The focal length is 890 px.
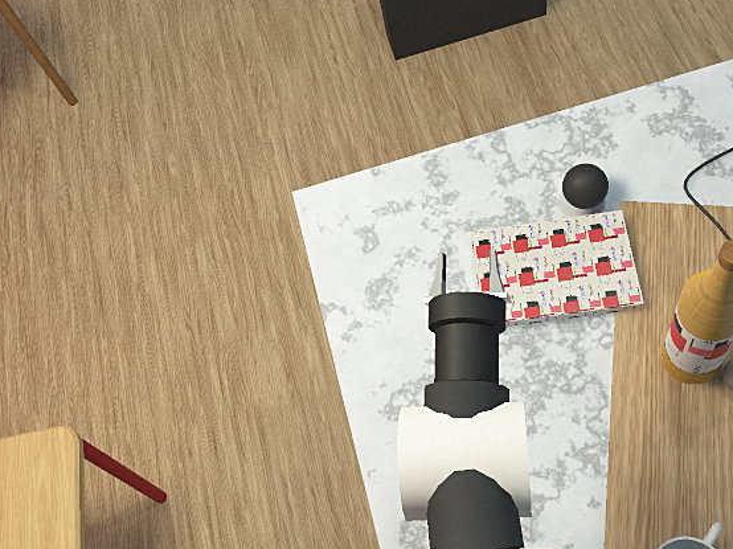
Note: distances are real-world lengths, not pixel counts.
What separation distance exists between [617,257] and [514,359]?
20.7cm

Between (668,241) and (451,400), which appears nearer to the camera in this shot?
(451,400)

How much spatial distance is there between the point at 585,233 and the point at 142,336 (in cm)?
129.2

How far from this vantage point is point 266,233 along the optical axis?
2286 mm

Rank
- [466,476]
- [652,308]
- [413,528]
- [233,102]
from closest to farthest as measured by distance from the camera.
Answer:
[466,476], [413,528], [652,308], [233,102]

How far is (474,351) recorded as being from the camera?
85.5 cm

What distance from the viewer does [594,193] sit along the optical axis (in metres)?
1.266

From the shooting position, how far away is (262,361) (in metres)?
2.125

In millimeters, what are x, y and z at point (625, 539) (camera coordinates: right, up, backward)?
(320, -328, -1097)

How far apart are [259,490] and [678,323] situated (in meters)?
1.181

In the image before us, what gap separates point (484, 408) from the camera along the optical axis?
2.722 feet

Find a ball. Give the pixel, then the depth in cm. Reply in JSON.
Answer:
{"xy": [585, 185], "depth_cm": 126.4}

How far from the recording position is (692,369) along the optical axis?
1.125 metres

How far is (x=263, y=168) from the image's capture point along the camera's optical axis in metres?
2.380

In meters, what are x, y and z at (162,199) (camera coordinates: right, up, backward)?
(-0.545, 0.201, -2.390)

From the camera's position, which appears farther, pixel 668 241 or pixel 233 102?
pixel 233 102

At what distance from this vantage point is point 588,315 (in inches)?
48.68

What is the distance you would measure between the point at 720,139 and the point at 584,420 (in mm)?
491

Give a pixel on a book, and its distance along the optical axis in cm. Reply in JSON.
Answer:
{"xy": [561, 267], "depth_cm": 125.9}
